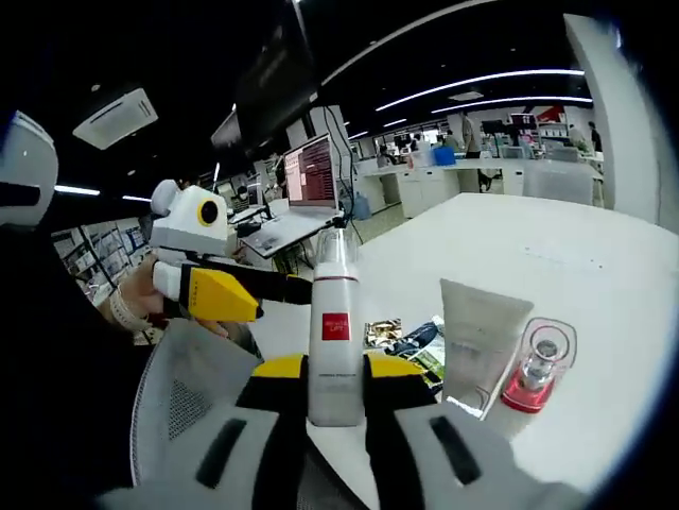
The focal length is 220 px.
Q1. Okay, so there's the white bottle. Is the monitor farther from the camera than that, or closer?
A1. farther

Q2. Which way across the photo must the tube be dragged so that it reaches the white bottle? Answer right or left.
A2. left

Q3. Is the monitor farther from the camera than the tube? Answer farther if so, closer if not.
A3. farther

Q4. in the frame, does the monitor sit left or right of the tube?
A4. left

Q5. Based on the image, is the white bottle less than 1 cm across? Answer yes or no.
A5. No

